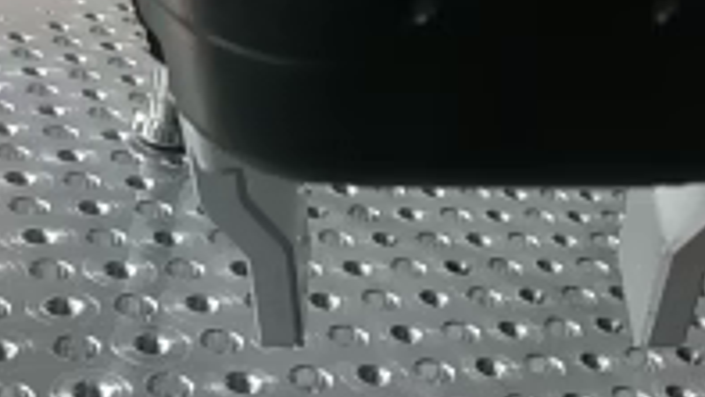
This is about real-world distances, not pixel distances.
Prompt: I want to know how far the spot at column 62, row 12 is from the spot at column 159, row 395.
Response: 21.5 centimetres.

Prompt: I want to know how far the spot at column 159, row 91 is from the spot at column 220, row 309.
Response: 8.8 centimetres.

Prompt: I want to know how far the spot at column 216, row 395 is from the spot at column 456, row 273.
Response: 8.5 centimetres.

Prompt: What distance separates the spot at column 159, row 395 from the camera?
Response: 20.0 centimetres.

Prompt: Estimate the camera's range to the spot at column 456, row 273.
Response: 26.8 centimetres.

